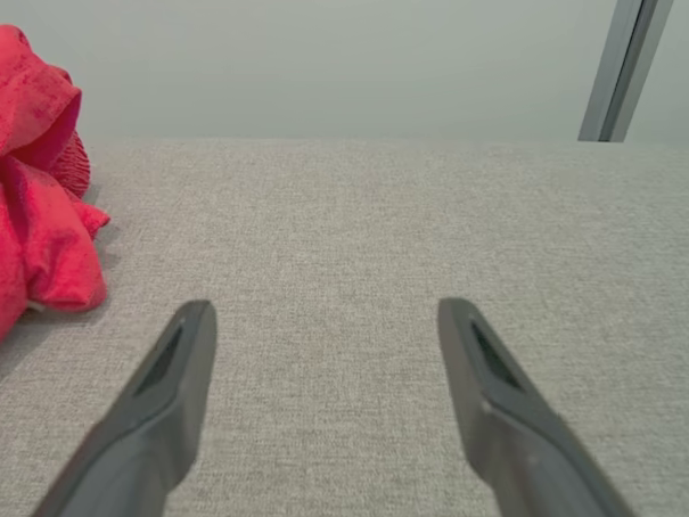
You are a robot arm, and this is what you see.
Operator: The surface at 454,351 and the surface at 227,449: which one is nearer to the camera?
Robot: surface at 454,351
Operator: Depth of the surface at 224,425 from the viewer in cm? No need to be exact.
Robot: 20
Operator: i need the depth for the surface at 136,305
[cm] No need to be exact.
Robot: 25
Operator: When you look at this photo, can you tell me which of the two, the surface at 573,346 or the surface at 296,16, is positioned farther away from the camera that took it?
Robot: surface at 296,16
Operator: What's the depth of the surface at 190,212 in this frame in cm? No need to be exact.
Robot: 31
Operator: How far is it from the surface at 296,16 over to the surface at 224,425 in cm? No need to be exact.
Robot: 49
